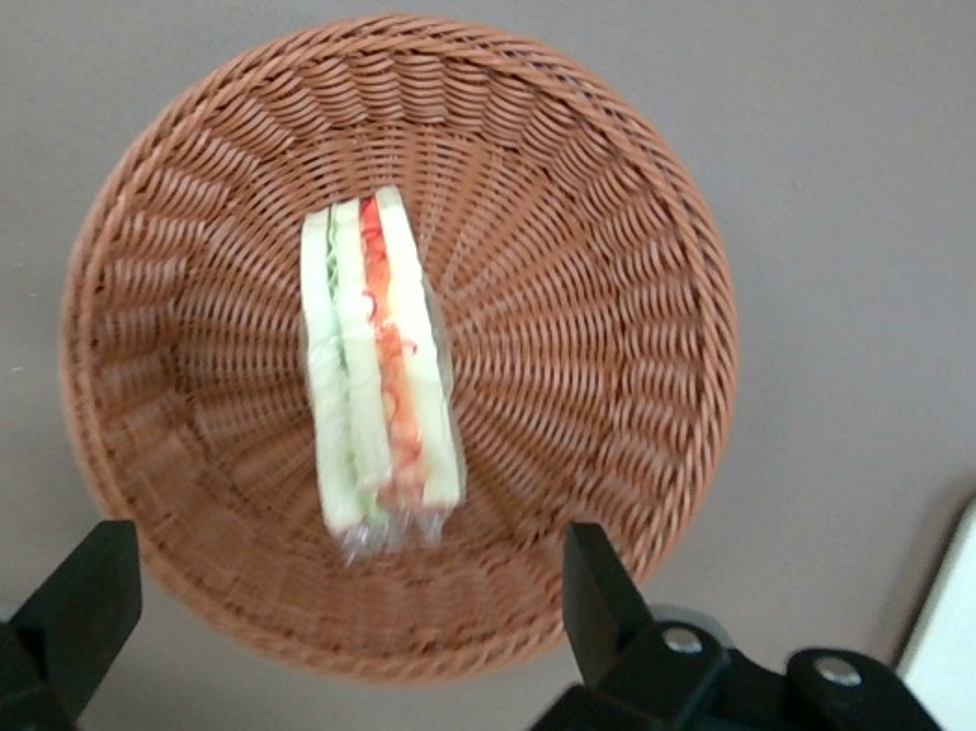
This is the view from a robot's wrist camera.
pointing at the sandwich at pixel <378, 376>: required horizontal and vertical move right 0.1 in, up 0.4 in
pointing at the round reddish-brown wicker basket at pixel <593, 296>: required horizontal and vertical move right 4.0 in, up 1.0 in
Determine the axial distance between the fingertips and the sandwich at pixel <378, 376>. 3.8 in
Along the viewing direction, how far away is the round reddish-brown wicker basket at pixel <593, 296>? 13.8 in
